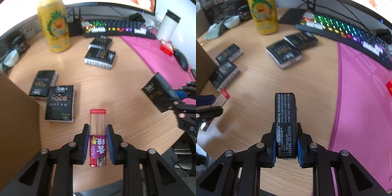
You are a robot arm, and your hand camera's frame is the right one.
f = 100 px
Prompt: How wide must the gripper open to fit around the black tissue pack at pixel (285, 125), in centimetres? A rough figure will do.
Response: 2

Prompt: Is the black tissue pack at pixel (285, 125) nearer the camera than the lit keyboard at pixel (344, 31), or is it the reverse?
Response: black tissue pack

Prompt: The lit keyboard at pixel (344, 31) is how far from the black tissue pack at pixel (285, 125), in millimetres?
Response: 302

